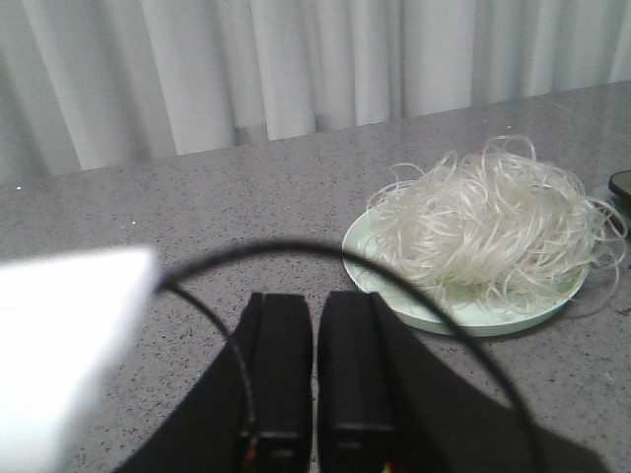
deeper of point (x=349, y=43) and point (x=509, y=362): point (x=349, y=43)
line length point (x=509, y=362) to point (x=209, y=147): 50.6 centimetres
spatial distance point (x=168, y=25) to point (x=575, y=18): 58.3 centimetres
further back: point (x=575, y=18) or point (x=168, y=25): point (x=575, y=18)
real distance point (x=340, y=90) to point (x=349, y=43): 6.7 centimetres
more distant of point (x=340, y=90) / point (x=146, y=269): point (x=340, y=90)
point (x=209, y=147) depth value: 69.0 centimetres
